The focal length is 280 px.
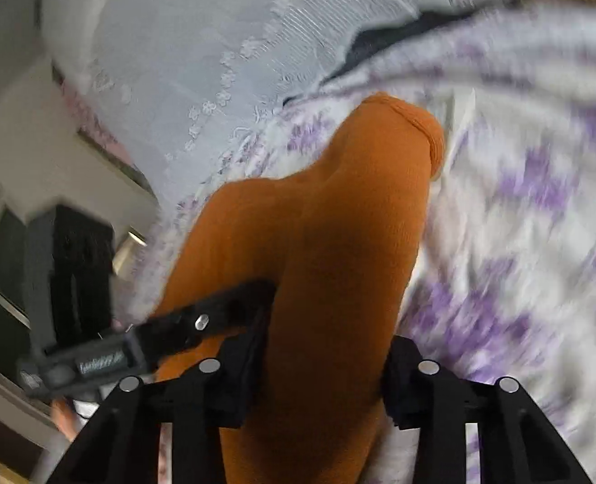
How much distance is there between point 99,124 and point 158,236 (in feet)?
1.72

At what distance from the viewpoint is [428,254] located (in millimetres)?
133

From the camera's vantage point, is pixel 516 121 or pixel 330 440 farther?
pixel 516 121

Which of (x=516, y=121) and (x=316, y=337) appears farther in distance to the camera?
(x=516, y=121)

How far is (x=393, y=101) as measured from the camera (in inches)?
5.26

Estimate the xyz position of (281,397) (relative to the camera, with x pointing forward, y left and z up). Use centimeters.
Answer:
(8.5, 0.7, -5.4)

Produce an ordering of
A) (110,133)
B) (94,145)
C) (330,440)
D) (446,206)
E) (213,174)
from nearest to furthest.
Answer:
1. (330,440)
2. (446,206)
3. (213,174)
4. (110,133)
5. (94,145)

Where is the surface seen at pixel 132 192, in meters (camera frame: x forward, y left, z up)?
(1.504, 1.041, 0.309)

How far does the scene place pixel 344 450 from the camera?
0.08 meters

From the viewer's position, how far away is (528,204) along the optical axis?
10.2 cm

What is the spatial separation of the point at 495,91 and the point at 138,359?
0.829 feet

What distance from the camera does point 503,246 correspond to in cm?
10.6

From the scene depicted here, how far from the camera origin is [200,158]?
732 millimetres

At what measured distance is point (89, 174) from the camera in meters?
1.33

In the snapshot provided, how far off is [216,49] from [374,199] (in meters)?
0.56

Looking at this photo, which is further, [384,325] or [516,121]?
[516,121]

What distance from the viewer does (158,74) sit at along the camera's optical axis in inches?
21.48

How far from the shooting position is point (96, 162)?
1.35m

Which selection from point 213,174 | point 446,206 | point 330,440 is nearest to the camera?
point 330,440

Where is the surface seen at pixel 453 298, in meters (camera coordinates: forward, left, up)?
(0.114, -0.072, -0.027)

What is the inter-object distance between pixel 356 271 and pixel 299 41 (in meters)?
0.47

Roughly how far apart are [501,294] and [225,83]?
629mm

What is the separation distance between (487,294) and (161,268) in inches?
23.86
